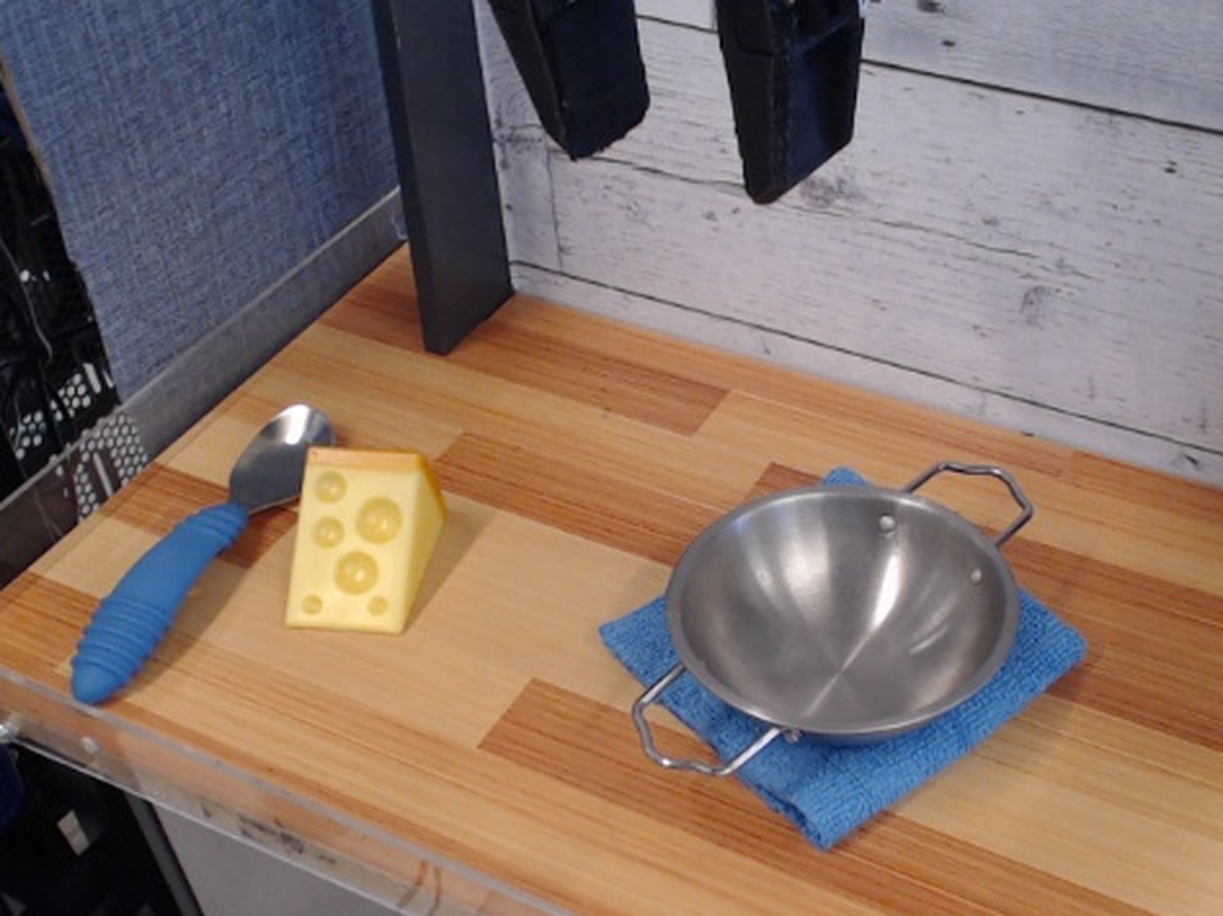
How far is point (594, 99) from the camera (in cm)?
34.8
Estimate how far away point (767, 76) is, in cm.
29.4
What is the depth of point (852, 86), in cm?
31.4
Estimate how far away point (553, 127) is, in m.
0.346
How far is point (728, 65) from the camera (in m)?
0.299
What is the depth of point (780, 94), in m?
0.297
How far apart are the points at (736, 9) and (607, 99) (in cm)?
6.9
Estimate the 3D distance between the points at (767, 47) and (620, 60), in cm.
7.1
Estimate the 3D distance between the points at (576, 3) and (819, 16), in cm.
7.0
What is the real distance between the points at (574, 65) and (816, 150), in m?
0.060
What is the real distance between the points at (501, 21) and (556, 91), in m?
0.018
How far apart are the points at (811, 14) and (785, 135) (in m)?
0.023
